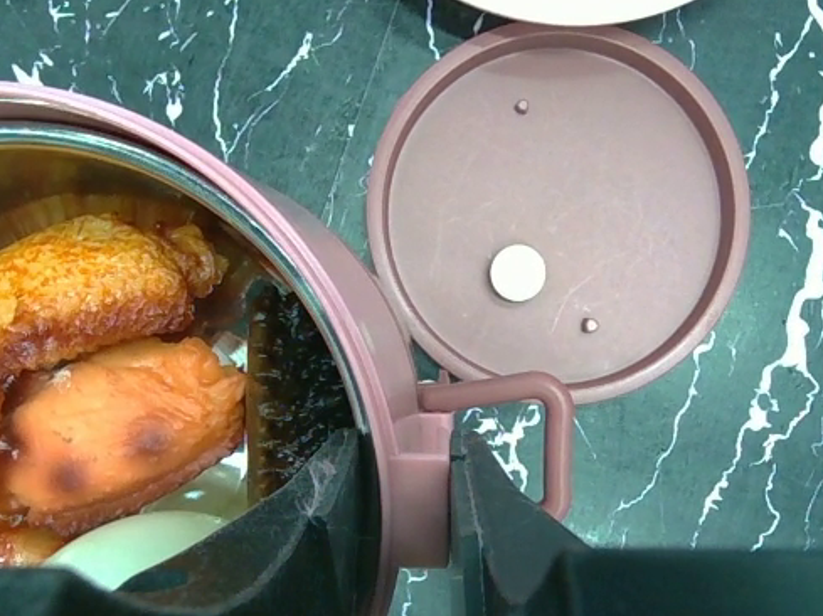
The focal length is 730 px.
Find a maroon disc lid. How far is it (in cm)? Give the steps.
Position in the image: (557, 194)
Opposite edges: (372, 169), (746, 245)
Span in the image = sqrt((746 - 372)^2 + (245 - 169)^2) = 382 px
Physical span ≈ 14.8 cm
Depth = focal length * physical span / span in the image = 730 * 14.8 / 382 = 28.3 cm
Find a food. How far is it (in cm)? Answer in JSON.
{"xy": [96, 285], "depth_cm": 15.4}
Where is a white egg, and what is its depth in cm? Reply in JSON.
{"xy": [135, 542], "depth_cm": 15.5}
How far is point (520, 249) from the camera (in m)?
0.283
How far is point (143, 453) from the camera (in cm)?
16.0
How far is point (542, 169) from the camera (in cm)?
28.5
